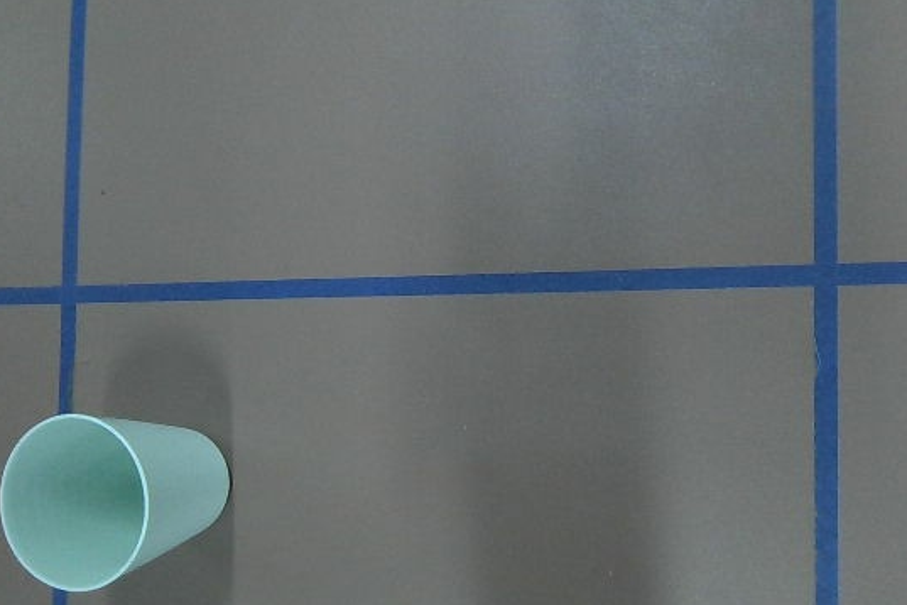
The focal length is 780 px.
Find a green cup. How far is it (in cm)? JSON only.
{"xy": [100, 494], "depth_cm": 40.4}
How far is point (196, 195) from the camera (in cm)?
42.9
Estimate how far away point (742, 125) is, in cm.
37.0
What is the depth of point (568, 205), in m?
0.387
